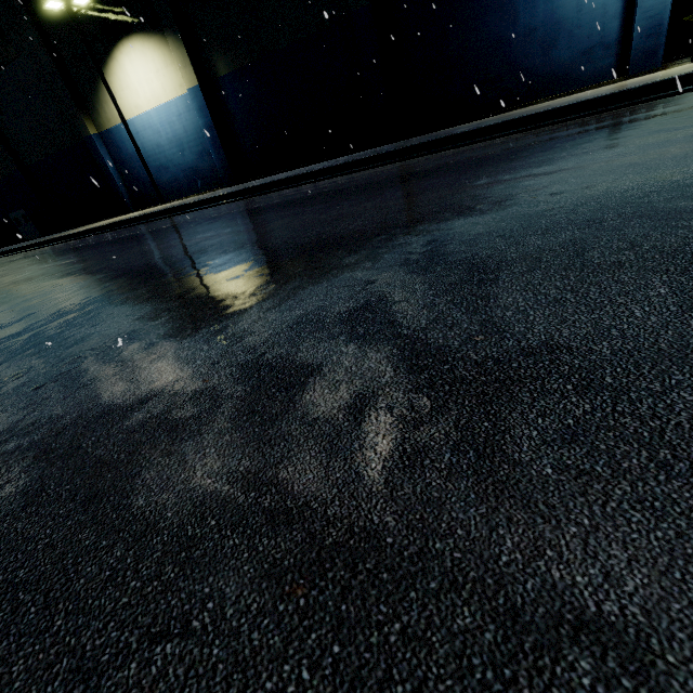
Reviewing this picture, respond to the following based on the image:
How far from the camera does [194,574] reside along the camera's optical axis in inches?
30.8

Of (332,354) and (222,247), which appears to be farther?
(222,247)

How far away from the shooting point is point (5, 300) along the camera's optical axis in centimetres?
507

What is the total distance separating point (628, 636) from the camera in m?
0.53

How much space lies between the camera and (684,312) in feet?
3.73

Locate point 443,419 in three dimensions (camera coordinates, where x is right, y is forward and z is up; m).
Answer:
(0.28, 1.00, -0.21)

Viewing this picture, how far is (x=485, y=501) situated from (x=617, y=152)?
4284mm

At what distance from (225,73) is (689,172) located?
22.5 m

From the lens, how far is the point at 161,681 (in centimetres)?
62

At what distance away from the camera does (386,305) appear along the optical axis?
1.74 metres

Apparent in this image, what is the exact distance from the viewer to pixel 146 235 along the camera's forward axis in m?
8.58

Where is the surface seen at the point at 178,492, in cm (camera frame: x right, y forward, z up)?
(-49, 101, -42)

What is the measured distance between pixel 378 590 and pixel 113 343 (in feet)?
7.56

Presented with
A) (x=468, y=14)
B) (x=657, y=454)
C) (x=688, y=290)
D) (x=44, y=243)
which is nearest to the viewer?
(x=657, y=454)

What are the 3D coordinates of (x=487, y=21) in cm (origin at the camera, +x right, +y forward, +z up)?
(560, 1373, 1289)

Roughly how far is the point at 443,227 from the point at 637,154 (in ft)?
7.08

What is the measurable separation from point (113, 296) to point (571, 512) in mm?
4075

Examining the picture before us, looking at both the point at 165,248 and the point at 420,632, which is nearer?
the point at 420,632

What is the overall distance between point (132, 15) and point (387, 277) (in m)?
26.5

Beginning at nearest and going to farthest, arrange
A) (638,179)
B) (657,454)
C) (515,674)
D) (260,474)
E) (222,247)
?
(515,674)
(657,454)
(260,474)
(638,179)
(222,247)

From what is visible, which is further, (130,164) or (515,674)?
(130,164)

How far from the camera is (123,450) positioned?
124 centimetres

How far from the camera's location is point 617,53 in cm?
1295
